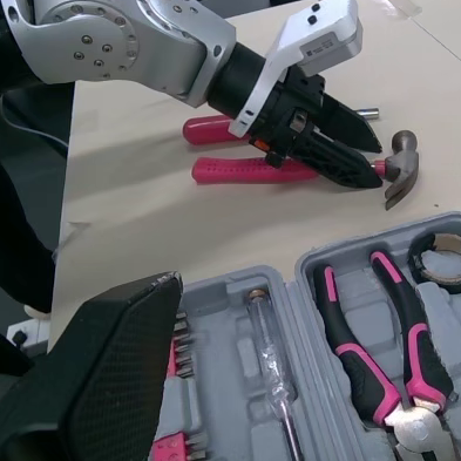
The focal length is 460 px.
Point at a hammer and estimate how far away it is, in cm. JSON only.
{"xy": [399, 169], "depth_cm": 33.7}
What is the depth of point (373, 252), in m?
0.29
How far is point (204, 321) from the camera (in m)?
0.27
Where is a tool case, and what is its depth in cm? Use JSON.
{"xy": [218, 404], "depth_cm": 23.5}
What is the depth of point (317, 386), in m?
0.23
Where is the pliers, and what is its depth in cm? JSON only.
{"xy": [427, 454], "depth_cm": 20.2}
